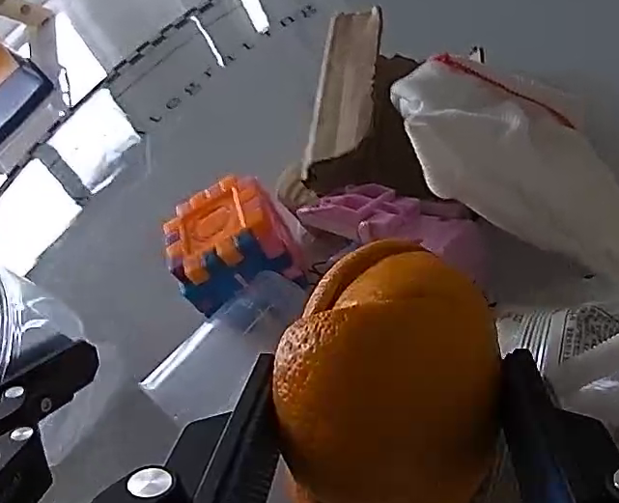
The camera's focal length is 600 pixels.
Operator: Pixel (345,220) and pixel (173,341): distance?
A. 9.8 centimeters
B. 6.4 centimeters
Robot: A. 9.8 centimeters
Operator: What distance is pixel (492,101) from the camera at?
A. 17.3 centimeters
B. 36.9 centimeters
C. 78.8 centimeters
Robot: A. 17.3 centimeters
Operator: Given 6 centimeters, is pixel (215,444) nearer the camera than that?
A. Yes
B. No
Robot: B. No
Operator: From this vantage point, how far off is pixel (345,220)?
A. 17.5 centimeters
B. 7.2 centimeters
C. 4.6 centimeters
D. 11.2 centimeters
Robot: A. 17.5 centimeters
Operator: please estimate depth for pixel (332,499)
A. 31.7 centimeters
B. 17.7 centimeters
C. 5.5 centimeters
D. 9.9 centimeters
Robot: D. 9.9 centimeters
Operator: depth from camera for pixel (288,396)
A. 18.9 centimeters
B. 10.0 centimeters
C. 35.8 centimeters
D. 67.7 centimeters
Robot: B. 10.0 centimeters
